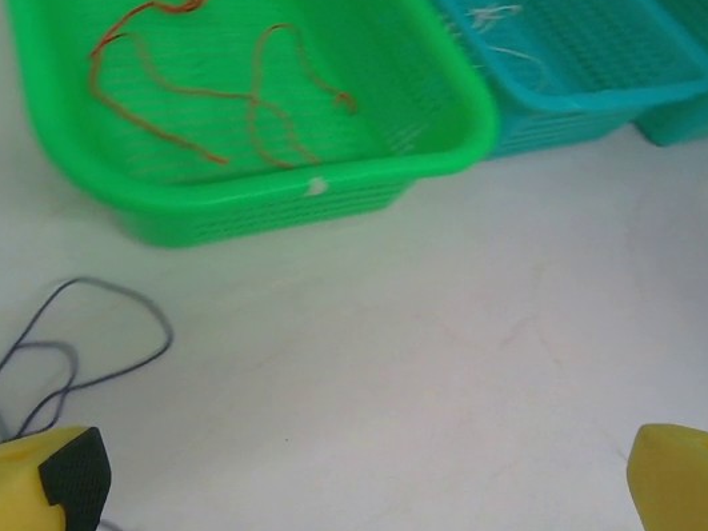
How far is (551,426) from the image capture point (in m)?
0.343

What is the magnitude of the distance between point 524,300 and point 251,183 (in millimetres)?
237

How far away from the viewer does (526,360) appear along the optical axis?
14.32 inches

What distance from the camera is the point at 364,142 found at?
414 mm

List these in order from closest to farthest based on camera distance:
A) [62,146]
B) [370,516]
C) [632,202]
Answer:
[62,146] < [370,516] < [632,202]

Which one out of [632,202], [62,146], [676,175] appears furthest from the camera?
[676,175]

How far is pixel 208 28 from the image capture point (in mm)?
425

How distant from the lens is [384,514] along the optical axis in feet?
0.927

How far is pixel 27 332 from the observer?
0.891ft

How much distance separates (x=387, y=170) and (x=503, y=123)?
0.504 ft

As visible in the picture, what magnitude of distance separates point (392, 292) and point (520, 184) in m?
0.180

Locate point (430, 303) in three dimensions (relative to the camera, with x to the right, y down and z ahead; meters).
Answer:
(0.052, 0.026, 0.362)

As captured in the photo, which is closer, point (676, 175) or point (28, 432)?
point (28, 432)

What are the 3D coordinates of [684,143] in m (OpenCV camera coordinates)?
(0.379, -0.140, 0.589)

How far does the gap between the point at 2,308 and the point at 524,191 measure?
1.277 ft

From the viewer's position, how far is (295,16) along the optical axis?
0.465 m

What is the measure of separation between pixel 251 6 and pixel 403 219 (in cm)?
24.2

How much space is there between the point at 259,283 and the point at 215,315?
0.115 ft

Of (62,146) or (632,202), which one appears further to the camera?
(632,202)

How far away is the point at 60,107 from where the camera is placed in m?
0.236

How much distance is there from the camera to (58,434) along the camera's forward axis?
0.287ft

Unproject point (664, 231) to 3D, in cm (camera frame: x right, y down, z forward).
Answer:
(29.5, -3.2, 49.1)

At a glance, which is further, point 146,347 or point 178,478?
point 146,347
